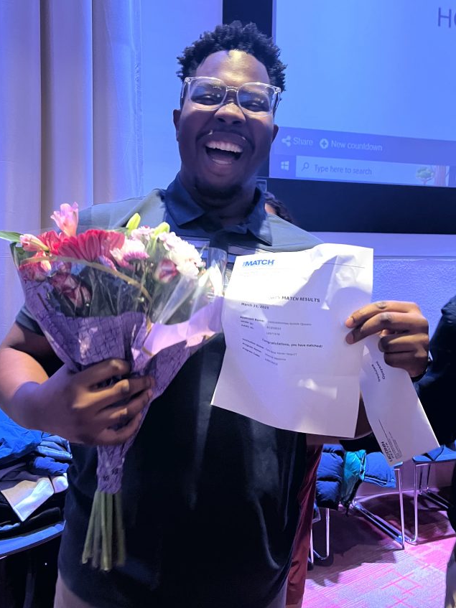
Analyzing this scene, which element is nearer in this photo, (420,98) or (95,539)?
(95,539)

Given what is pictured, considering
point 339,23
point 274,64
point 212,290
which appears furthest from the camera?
point 339,23

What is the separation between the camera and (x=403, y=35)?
2.30 metres

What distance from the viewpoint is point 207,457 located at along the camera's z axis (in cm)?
81

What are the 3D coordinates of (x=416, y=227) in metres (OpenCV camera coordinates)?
(0.98, -0.40, 2.52)

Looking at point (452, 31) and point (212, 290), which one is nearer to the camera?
point (212, 290)

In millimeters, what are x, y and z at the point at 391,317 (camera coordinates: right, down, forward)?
(242, 20, 724)

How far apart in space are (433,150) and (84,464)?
2.35 metres

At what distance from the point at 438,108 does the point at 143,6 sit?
1.52 meters

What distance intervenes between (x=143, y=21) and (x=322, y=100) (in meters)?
0.88

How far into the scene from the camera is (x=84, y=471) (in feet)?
2.68

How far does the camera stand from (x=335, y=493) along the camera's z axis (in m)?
2.09

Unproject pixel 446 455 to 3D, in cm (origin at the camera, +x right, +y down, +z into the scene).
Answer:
(106, 73, 240)

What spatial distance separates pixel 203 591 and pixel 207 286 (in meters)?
0.52

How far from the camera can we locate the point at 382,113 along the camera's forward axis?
2.35 meters

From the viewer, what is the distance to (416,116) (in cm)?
240

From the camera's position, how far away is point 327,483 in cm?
211

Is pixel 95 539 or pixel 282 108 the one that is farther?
pixel 282 108

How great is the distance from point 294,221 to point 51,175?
3.55 feet

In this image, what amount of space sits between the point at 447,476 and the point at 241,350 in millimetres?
2701

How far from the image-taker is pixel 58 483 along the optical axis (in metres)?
1.59

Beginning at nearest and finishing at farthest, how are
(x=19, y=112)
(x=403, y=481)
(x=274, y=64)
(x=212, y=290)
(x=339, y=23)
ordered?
1. (x=212, y=290)
2. (x=274, y=64)
3. (x=19, y=112)
4. (x=339, y=23)
5. (x=403, y=481)

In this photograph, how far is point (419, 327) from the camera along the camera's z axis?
0.74 metres
